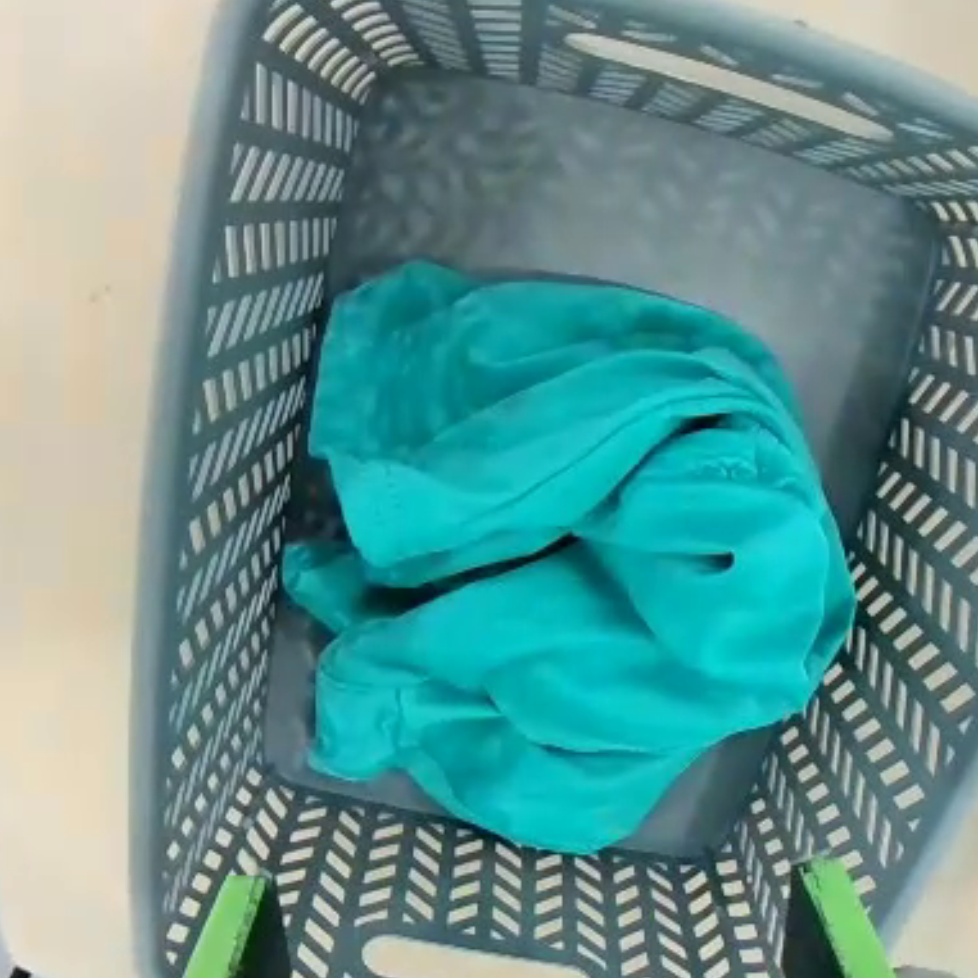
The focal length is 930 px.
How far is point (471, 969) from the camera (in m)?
0.428
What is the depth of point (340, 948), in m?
0.307
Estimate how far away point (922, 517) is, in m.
0.277
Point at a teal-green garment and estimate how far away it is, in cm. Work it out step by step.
Position in the image: (586, 581)
Endpoints: (348, 527), (851, 615)
Size in the image = √((851 − 348)² + (615 − 527)²) = 511 px
Real size ≈ 13.9 cm
Depth = focal length × real size / size in the image = 930 × 13.9 / 511 = 25.3 cm
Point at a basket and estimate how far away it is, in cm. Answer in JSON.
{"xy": [958, 286], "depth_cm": 26.9}
